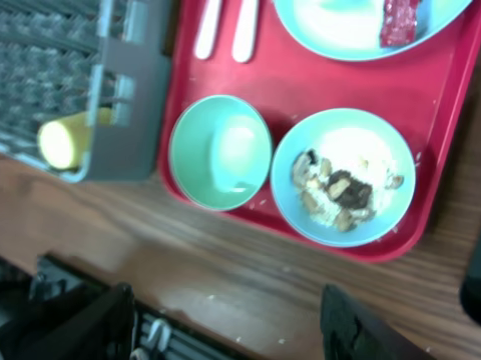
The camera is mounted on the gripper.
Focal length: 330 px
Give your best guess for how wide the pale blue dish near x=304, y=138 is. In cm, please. 12.0 centimetres.
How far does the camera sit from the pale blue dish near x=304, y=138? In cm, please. 31.3 centimetres.
